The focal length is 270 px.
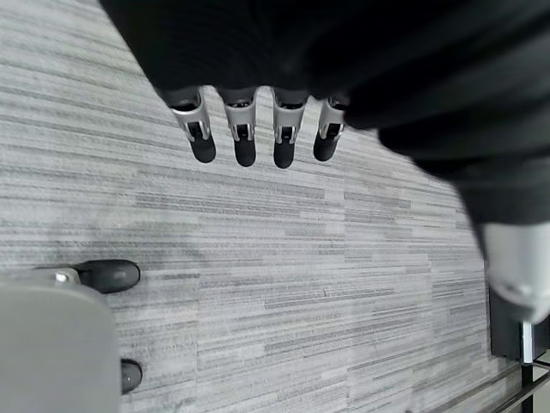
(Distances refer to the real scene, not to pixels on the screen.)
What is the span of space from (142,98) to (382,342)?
0.991 meters

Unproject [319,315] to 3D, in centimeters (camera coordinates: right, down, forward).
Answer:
(11.2, 27.4, 77.9)

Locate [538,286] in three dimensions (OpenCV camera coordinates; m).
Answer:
(0.116, 0.030, 0.119)

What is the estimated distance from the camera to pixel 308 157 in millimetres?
795

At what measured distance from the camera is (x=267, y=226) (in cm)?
70.9

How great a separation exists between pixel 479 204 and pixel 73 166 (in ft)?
2.113

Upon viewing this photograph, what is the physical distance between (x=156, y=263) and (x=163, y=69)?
1.883ft

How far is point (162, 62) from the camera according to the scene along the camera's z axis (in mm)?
64

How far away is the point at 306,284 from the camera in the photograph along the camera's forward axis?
2.499 feet

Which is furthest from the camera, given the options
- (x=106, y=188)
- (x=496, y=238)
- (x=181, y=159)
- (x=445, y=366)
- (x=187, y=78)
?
(x=445, y=366)

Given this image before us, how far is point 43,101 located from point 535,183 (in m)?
0.705

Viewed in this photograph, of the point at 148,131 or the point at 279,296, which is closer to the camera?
the point at 148,131

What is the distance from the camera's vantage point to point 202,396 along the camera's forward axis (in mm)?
603

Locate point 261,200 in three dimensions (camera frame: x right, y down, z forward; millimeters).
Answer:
(-51, -54, 705)

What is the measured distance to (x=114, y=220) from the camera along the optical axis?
0.544m

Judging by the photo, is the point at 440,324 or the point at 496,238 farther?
the point at 440,324

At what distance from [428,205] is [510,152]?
1.191m

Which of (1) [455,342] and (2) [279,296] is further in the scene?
(1) [455,342]

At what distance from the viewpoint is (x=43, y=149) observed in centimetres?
49.9

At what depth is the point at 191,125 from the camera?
0.136m

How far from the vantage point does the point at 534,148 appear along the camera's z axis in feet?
0.166

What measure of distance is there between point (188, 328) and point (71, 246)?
0.930 feet

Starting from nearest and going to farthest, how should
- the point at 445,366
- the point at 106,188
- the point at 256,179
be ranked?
the point at 106,188
the point at 256,179
the point at 445,366
